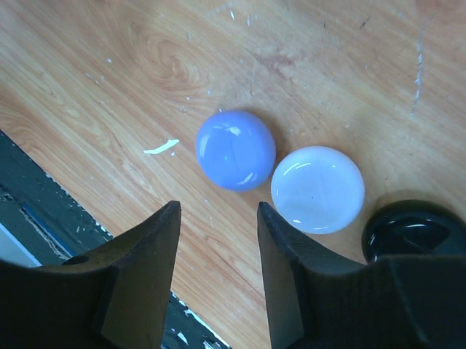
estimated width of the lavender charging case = 48 mm
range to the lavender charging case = 158 mm
